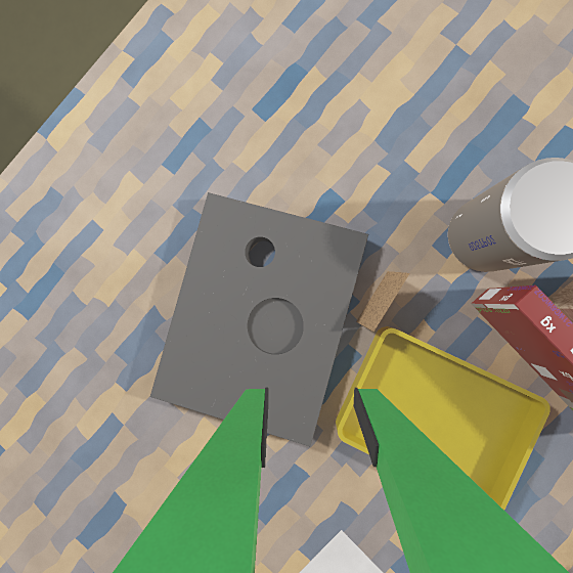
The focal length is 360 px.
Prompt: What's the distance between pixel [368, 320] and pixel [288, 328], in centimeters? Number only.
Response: 7.8

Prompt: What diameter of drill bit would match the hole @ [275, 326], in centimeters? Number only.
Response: 5.5

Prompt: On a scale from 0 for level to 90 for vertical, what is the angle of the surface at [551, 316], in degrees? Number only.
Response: 0

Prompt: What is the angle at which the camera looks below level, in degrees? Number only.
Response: 85

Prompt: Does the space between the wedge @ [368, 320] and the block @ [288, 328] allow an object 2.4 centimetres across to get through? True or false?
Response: False.

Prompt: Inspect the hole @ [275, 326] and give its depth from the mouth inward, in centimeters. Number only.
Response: 0.6

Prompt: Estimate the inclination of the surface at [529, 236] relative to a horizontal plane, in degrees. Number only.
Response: 1

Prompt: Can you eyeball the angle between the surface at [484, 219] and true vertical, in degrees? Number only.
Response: 0

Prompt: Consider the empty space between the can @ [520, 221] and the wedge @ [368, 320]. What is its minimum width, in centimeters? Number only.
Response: 5.9

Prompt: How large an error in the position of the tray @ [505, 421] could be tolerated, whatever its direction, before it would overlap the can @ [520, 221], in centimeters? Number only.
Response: 8.6

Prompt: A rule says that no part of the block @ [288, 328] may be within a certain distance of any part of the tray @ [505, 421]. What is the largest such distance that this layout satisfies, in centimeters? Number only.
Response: 2.0

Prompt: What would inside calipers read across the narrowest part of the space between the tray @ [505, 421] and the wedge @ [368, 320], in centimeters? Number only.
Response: 1.2

